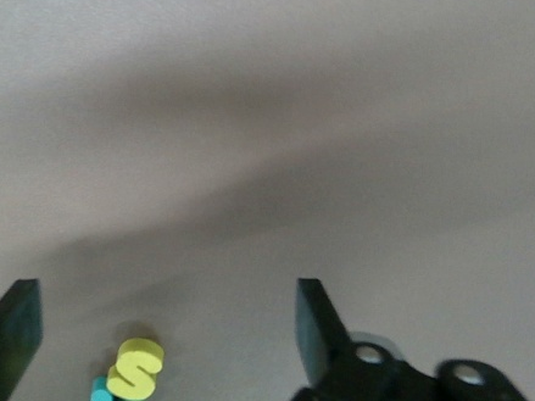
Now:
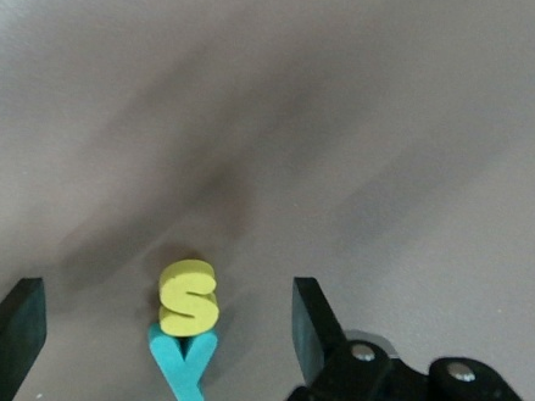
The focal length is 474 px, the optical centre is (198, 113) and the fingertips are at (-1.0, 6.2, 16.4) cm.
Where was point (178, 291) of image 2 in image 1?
[131, 363]
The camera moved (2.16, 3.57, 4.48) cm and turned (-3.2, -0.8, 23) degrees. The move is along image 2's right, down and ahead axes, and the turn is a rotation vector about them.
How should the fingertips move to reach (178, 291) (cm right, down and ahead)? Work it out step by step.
In image 1: (131, 363)
Lens distortion: small
Corrected for the turn = (131, 363) rotated by (3.2, 0.8, -23) degrees = (234, 335)
Shift in x = 234 - 178 = 56 px
Pixels from centre = 234 - 198 = 36 px
Depth = (focal length × move right - pixels from centre × move ahead) / shift = (474 × 2.16 - 36 × 4.48) / 56 = (1023.84 - 161.28) / 56 = 862.56 / 56 = 15.4 cm
Right of the camera = (x - centre x) × depth / focal length = (178 - 198) × 15.4 / 474 = -0.6 cm
Down from the camera = (y - centre y) × depth / focal length = (291 - 113) × 15.4 / 474 = 5.8 cm
Offset = (right, down, depth) - fingertips = (-0.6, 5.8, 15.4) - (-1.0, 6.2, 16.4) = (0.4, -0.4, -1.0) cm
Would closing now pinch that exact spot? yes
